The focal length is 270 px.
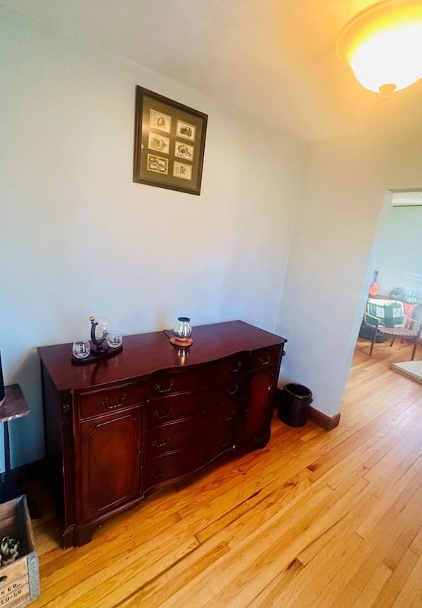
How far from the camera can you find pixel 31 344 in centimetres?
147

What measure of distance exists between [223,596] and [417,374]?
3.68 metres

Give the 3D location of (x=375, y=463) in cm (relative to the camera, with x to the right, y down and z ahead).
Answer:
(128, 125, 208)

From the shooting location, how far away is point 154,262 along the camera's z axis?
1.78 meters

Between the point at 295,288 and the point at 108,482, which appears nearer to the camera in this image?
the point at 108,482

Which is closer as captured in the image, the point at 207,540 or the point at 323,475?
the point at 207,540

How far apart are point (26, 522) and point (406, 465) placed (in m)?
2.55

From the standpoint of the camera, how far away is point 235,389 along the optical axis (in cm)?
174

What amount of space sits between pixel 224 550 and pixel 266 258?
2.02 meters

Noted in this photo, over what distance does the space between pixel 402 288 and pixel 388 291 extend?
0.21m

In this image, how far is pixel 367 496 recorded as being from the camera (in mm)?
1785

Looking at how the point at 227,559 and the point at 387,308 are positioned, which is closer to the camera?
the point at 227,559

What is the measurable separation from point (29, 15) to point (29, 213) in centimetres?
82

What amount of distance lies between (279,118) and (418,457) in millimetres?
2840

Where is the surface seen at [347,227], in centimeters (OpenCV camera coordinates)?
(109, -60, 219)

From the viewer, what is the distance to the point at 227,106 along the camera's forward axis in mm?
1858

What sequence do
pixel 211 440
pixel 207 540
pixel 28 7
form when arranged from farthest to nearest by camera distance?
pixel 211 440
pixel 207 540
pixel 28 7

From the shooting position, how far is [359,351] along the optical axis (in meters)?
4.41

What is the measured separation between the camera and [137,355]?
4.87ft

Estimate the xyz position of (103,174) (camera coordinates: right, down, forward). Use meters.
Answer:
(-0.59, -0.70, 1.51)

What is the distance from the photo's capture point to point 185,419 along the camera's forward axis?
1531 mm

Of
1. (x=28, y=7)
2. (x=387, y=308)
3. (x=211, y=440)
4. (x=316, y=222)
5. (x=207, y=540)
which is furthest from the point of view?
(x=387, y=308)

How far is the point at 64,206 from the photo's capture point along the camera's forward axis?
4.68 ft
